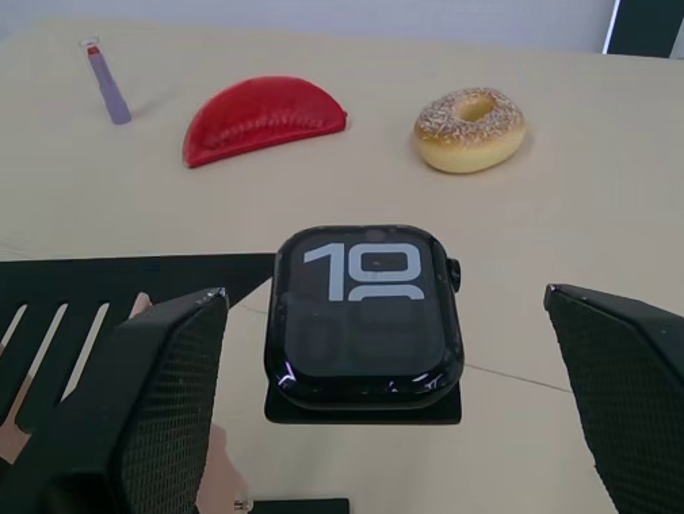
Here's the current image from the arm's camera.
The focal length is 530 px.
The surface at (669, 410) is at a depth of 2.7 in.
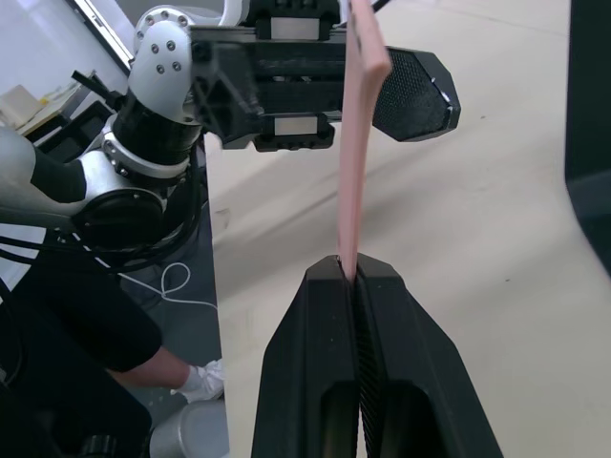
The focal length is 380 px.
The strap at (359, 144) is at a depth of 2.6 in.
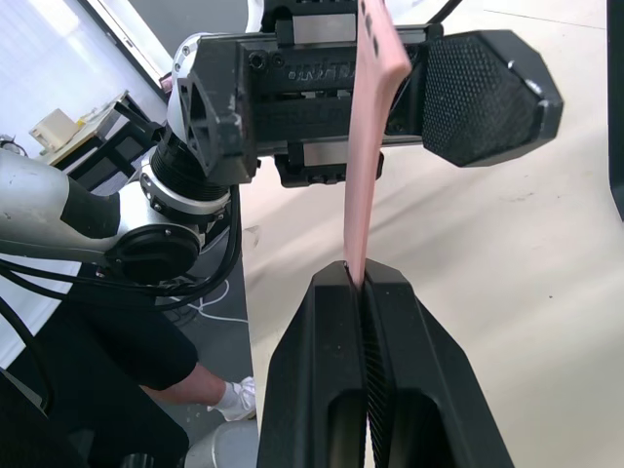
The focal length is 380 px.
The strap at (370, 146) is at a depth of 2.5 in.
